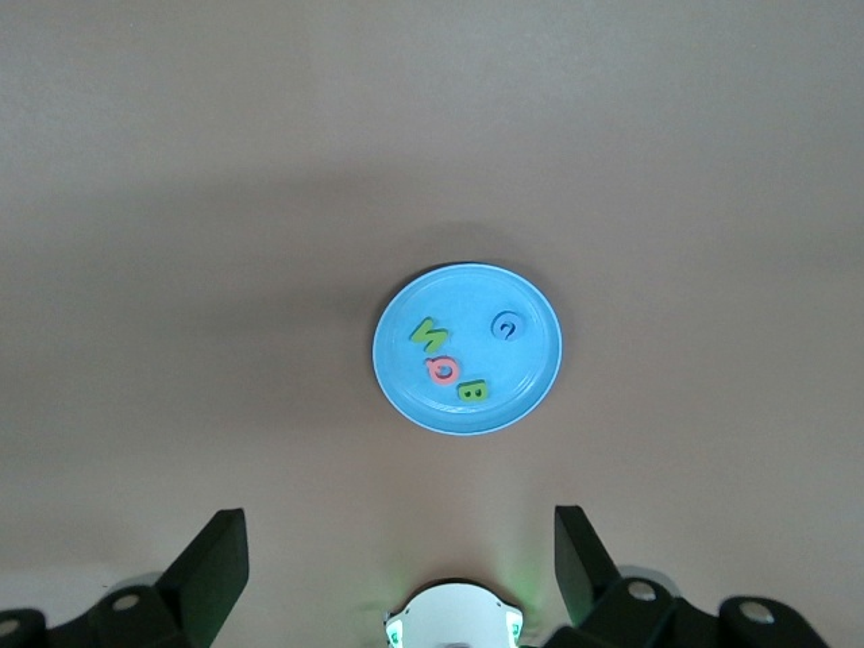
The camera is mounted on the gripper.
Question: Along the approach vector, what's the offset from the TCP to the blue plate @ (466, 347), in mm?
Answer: 406 mm

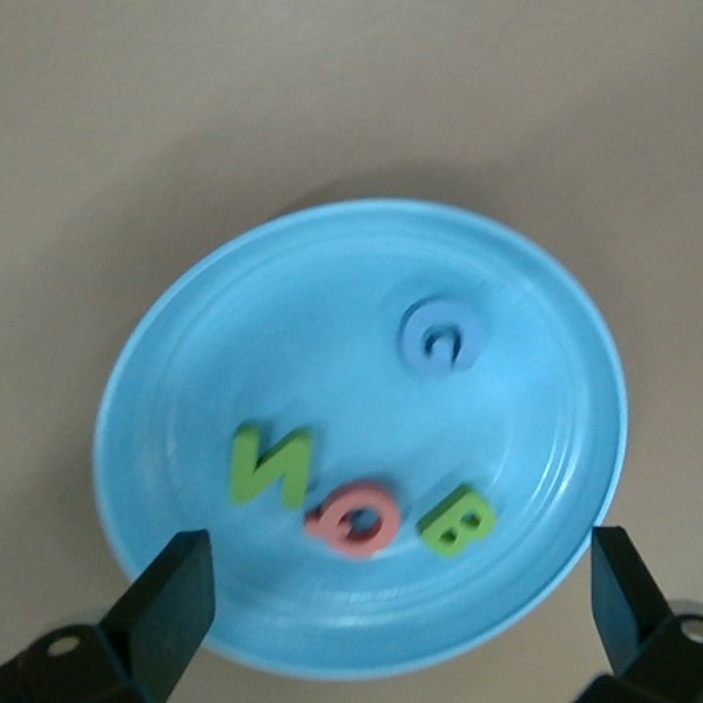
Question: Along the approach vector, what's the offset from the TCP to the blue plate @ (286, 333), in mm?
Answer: 82 mm

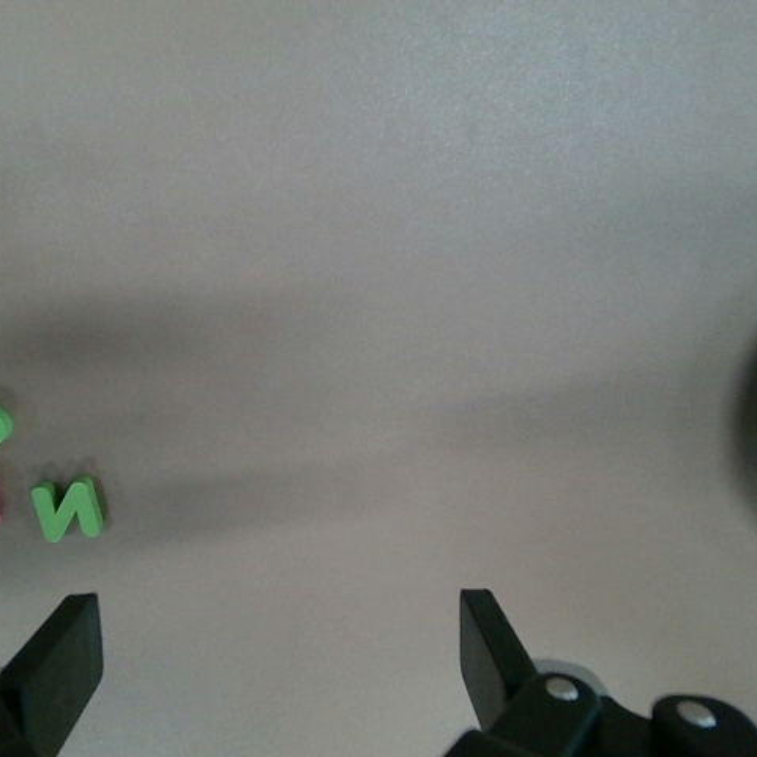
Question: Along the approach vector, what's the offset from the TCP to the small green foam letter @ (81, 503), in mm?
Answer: 146 mm

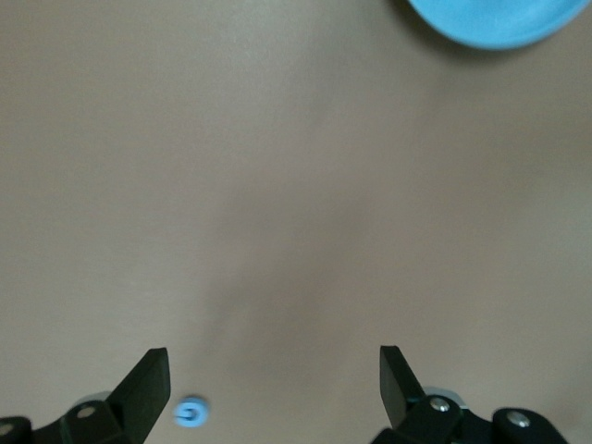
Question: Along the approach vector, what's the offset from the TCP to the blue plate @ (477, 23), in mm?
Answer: 159 mm

